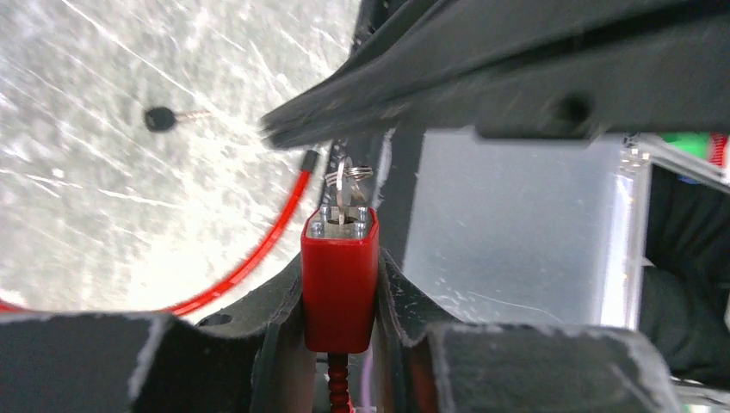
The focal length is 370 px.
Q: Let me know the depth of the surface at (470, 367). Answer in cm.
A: 3.2 cm
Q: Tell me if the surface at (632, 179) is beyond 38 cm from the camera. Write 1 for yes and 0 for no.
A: 1
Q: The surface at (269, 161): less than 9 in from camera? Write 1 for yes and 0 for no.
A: 0
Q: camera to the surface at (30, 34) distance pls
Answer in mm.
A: 351 mm
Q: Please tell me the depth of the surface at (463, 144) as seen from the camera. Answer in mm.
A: 521 mm
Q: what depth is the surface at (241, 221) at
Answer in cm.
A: 41.1 cm
